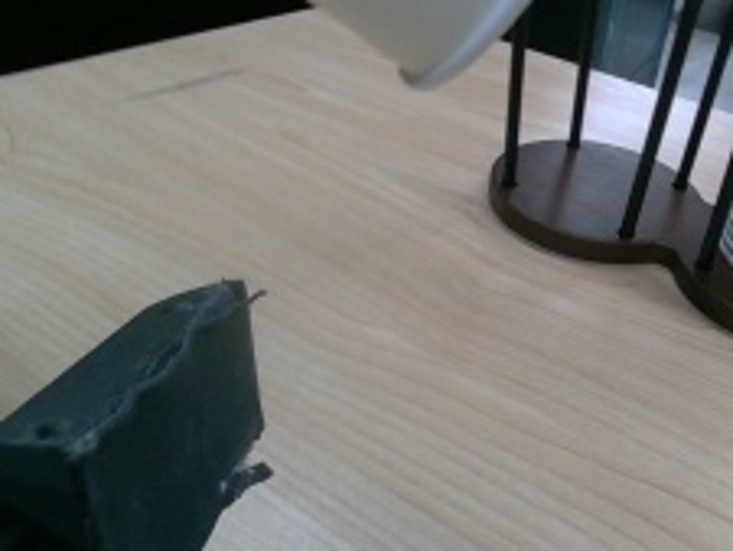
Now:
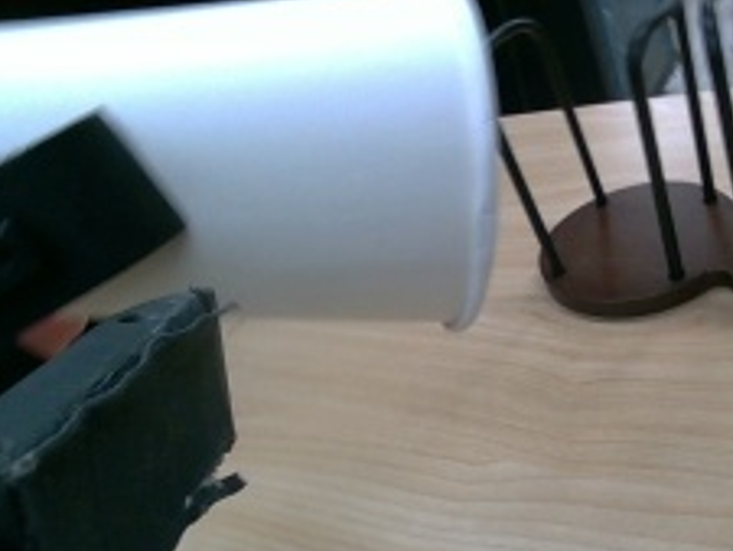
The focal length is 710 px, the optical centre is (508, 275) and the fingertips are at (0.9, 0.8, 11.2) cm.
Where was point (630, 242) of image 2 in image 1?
[587, 189]
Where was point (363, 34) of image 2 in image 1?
out of view
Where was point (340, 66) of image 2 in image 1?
out of view
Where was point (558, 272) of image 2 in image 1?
[509, 183]
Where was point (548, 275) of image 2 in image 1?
[497, 183]
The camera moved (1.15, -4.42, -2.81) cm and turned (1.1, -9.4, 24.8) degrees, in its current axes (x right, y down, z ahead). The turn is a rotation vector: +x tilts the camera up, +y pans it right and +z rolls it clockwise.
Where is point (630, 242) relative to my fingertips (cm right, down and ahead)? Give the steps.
In image 1: (587, 189)
Lens distortion: small
Corrected for the turn = (587, 189) rotated by (-1.1, 9.4, -24.8) degrees = (662, 149)
Disparity in y = 149 - 242 = -93 px
Pixels from centre = 149 - 275 = -126 px
Depth = (focal length * move down - pixels from centre * move ahead) / disparity = (710 * (-4.42) - (-126) * (-2.81)) / (-93) = (-3138.2 - 354.06) / (-93) = -3492.26 / (-93) = 37.6 cm
Right of the camera = (x - centre x) * depth / focal length = (630 - 508) * 37.6 / 710 = 6.5 cm
Down from the camera = (y - centre y) * depth / focal length = (242 - 275) * 37.6 / 710 = -1.7 cm
From the fingertips = (right, down, depth) - fingertips = (6.5, -1.7, 37.6) - (0.9, 0.8, 11.2) = (5.6, -2.5, 26.4) cm
If I closed now, would that point be between the fingertips? no
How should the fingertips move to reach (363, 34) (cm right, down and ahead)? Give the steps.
In image 1: out of view, so can't triangulate
Depth ≈ 12.7 cm
Right of the camera = (x - centre x) * depth / focal length = (363 - 508) * 12.7 / 710 = -2.6 cm
Down from the camera = (y - centre y) * depth / focal length = (34 - 275) * 12.7 / 710 = -4.3 cm
From the fingertips = (right, down, depth) - fingertips = (-2.6, -4.3, 12.7) - (0.9, 0.8, 11.2) = (-3.5, -5.1, 1.5) cm
If I closed now, would that point be between the fingertips? no
